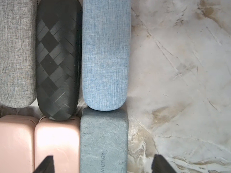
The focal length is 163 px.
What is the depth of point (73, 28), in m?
0.20
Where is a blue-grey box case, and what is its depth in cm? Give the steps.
Location: (103, 166)
Edge pixels: (79, 161), (126, 162)
Size in pixels = sqrt((126 - 79)^2 + (162 - 161)^2) = 47 px
Real size ≈ 6.4 cm
Distance = focal length * real size / size in pixels = 163 * 6.4 / 47 = 22.2 cm
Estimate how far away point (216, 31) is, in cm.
21.6
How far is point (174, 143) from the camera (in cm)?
23.9
